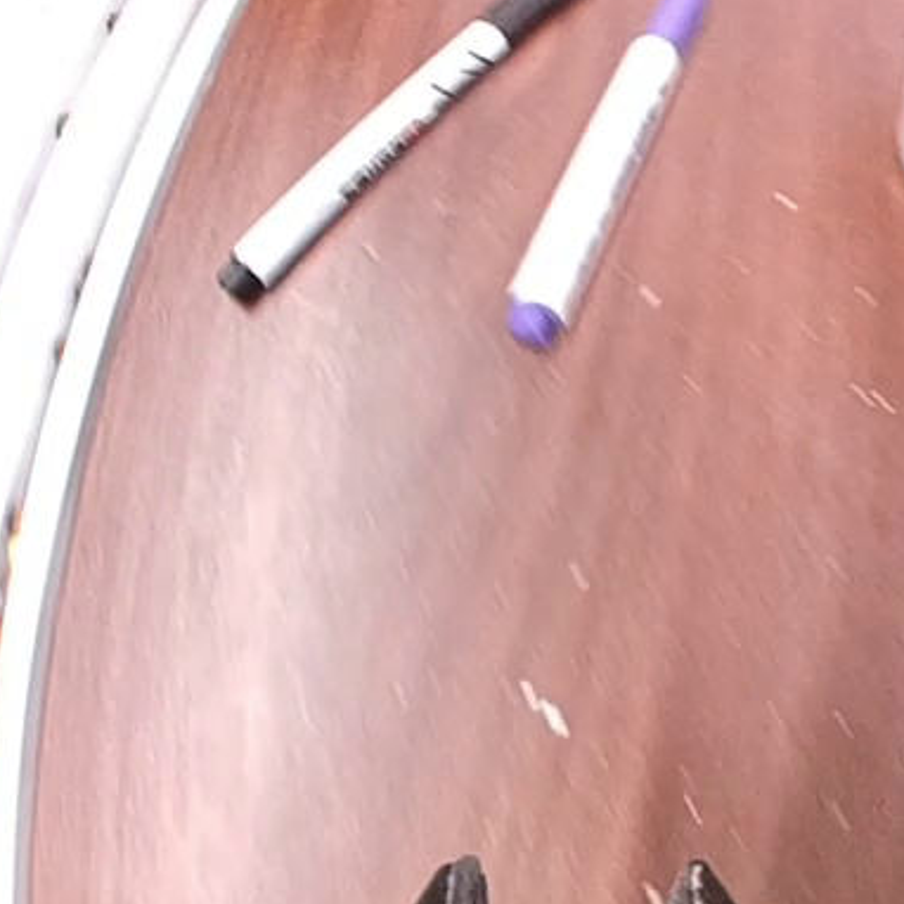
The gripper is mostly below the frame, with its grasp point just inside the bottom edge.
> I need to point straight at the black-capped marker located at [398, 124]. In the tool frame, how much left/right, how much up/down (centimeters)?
It's 4.5 centimeters to the left and 9.2 centimeters up in the gripper's frame.
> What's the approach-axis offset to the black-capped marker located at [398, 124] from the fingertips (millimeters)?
I'd say 150 millimeters.
